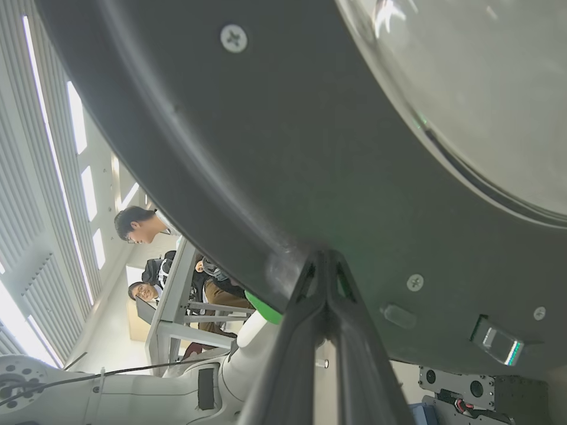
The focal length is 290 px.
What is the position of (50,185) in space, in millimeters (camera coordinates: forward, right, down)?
(2418, -1819, -210)

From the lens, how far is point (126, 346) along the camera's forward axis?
2.742 metres

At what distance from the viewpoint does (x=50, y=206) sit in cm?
243.8

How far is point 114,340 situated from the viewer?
2.756 m

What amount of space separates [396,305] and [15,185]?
279.7 centimetres

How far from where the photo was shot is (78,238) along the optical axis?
2.715 m

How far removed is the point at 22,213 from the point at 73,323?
1085mm

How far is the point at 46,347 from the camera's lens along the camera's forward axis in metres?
2.426

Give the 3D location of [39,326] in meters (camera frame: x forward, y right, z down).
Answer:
(2.374, -1.886, 0.889)

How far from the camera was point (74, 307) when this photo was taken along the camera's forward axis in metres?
2.700

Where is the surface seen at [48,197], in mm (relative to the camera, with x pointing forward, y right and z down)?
(2406, -1827, -116)

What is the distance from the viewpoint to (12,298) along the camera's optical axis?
2.162m

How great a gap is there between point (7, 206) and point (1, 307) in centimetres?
69.3

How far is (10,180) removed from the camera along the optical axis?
2.120 m

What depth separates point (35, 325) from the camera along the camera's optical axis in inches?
92.11

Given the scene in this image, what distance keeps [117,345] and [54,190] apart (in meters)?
1.437
